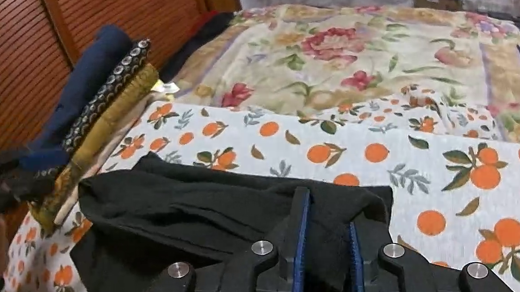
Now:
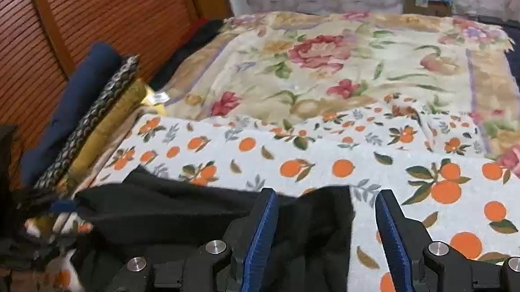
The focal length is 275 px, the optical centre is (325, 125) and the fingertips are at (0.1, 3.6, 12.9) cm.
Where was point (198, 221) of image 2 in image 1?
[219, 210]
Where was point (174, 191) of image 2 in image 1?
[190, 176]
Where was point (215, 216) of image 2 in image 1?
[238, 205]
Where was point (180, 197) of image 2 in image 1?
[196, 183]
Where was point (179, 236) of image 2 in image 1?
[197, 225]
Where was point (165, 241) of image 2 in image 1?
[180, 230]
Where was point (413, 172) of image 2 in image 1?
[450, 156]
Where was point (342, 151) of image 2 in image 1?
[374, 134]
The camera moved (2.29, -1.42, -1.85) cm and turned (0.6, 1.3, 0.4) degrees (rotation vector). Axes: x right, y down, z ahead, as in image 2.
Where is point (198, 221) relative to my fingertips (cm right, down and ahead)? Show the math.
In image 1: (219, 210)
Lens distortion: too large to triangulate
Depth ≈ 18.6 cm
Right of the camera ≈ -9.8 cm
Down from the camera ≈ 7.4 cm
Offset = (right, down, depth) - fingertips = (-9.8, 7.4, 18.6) - (0.1, 3.6, 12.9) = (-9.9, 3.8, 5.7) cm
Between the fingers? no
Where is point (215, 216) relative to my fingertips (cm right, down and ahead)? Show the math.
In image 1: (238, 205)
Lens distortion: too large to triangulate
Depth ≈ 18.8 cm
Right of the camera ≈ -8.3 cm
Down from the camera ≈ 6.9 cm
Offset = (right, down, depth) - fingertips = (-8.3, 6.9, 18.8) - (0.1, 3.6, 12.9) = (-8.4, 3.3, 5.9) cm
Between the fingers? no
